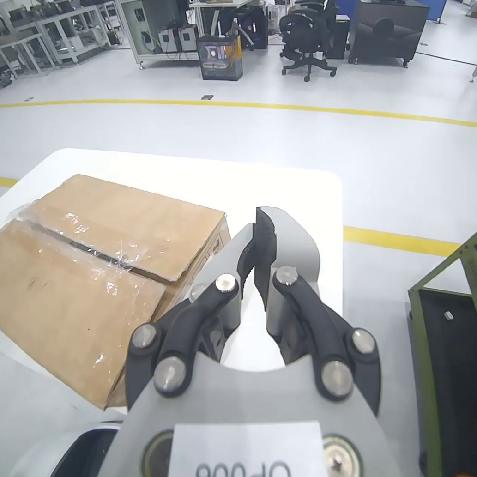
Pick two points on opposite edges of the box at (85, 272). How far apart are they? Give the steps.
Actual size ≈ 24.2 cm
Edges: (30, 356), (141, 191)
Apparent size = √((141 - 30)² + (356 - 191)²) = 199 px
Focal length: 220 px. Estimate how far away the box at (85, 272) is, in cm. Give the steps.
Depth = focal length · actual size / apparent size = 220 · 24.2 / 199 = 26.8 cm
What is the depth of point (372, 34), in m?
2.553
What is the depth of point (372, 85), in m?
2.438
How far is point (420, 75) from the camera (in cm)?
262.0
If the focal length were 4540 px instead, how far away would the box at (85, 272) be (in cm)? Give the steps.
Depth = focal length · actual size / apparent size = 4540 · 24.2 / 199 = 552.1 cm
